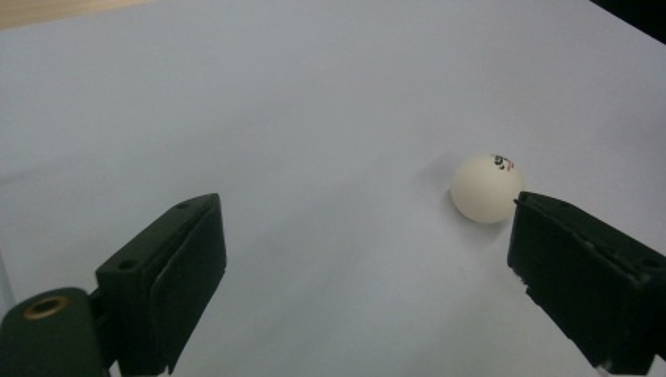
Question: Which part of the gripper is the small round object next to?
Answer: The right finger

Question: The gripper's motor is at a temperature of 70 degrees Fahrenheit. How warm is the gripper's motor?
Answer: The gripper's motor is at 70 degrees Fahrenheit.

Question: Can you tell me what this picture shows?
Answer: A small pale ball with a dark printed mark sits on a plain light surface, with the two dark fingers of a gripper reaching in from the lower left and right.

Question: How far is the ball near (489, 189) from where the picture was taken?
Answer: About 180 mm.

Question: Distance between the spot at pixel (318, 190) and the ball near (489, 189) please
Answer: Around 94 mm.

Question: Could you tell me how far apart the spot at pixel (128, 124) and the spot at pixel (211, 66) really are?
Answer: I'd say 71 mm.

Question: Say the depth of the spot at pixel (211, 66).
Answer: 239 mm.

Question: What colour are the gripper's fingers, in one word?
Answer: Black

